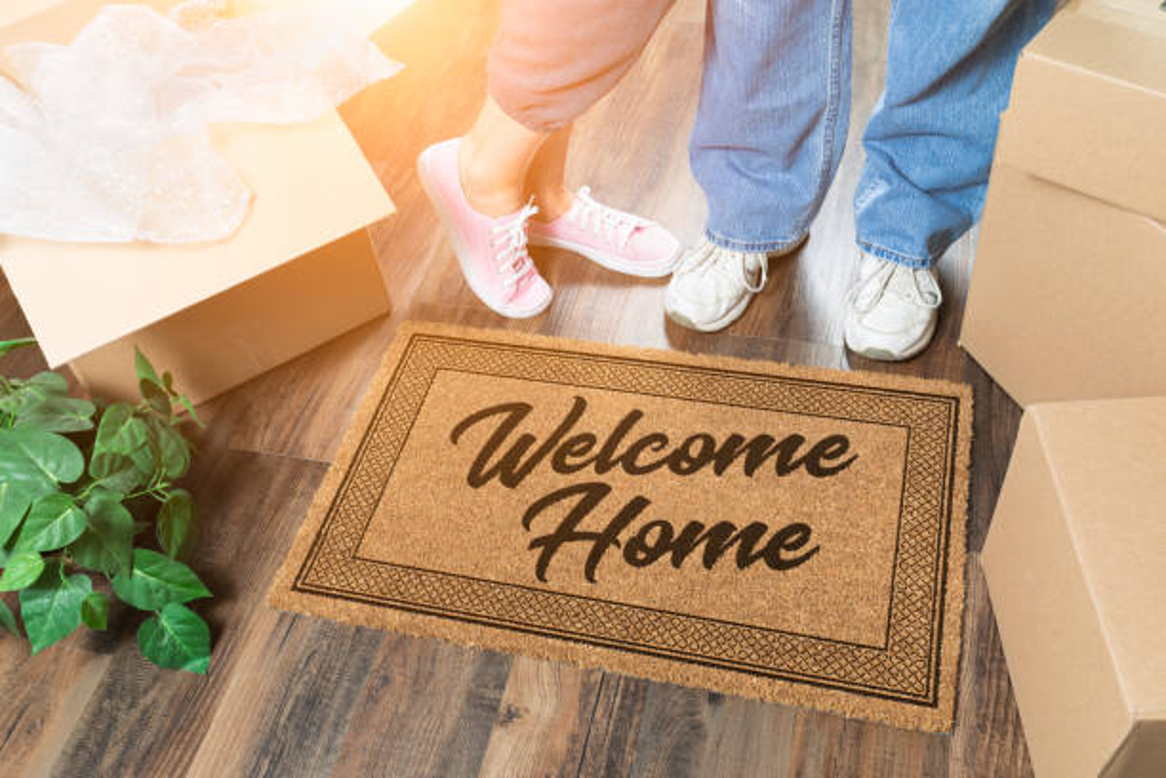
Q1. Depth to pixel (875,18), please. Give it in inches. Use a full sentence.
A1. Pixel (875,18) is at a depth of 77.0 in.

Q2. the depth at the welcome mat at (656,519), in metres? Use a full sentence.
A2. From the lens, the welcome mat at (656,519) is about 1.416 m away.

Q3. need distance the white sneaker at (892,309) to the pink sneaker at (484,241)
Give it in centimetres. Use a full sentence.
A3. The distance of the white sneaker at (892,309) from the pink sneaker at (484,241) is about 48.0 cm.

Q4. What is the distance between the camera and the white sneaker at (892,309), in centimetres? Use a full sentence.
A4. Along the camera's viewing axis, the white sneaker at (892,309) is 150.3 cm out.

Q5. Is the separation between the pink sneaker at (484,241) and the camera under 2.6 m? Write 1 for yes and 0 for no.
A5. 1

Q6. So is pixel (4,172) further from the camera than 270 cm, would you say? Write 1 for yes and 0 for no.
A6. 0

